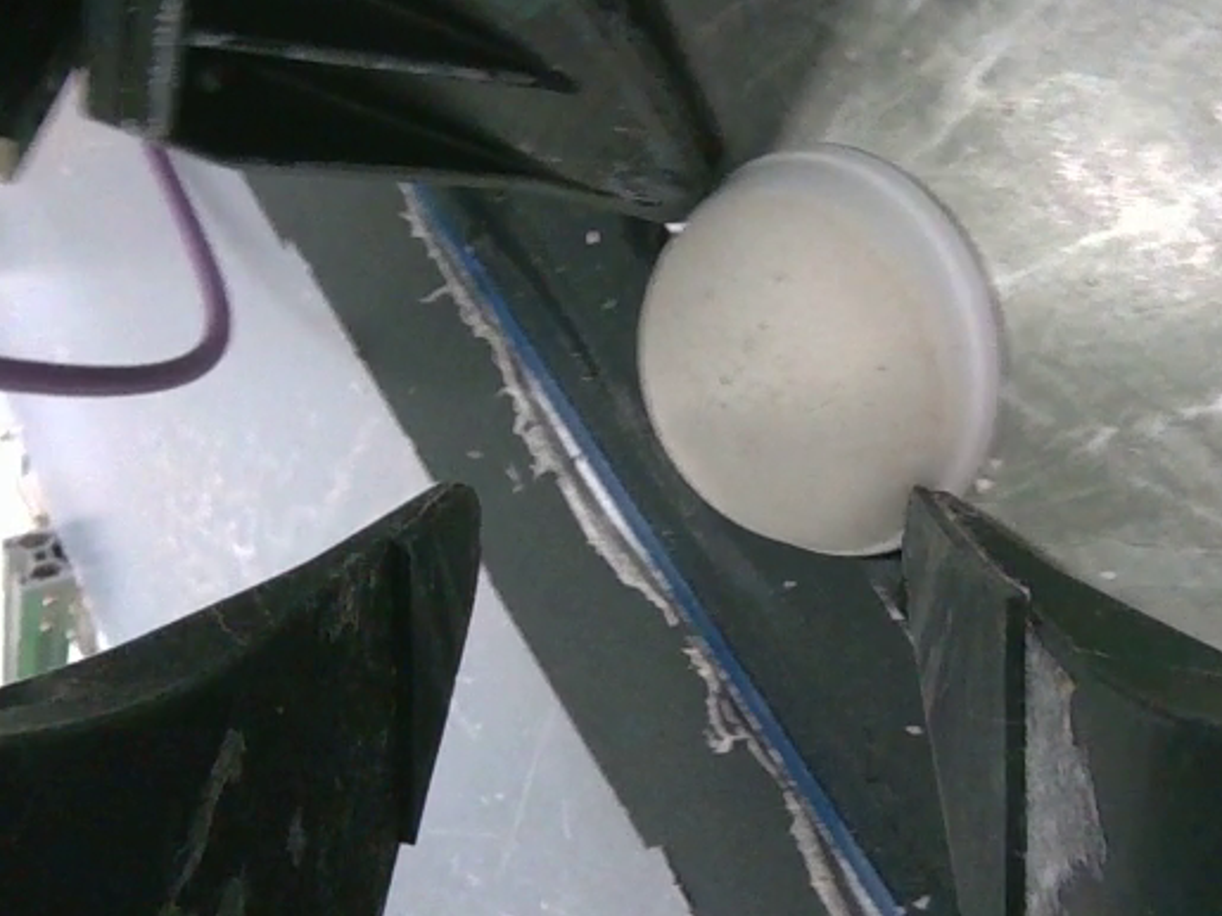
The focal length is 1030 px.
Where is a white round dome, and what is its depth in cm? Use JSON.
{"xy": [819, 312], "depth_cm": 14.7}
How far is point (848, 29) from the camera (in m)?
0.15
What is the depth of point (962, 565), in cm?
11.1
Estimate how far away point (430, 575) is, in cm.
12.6
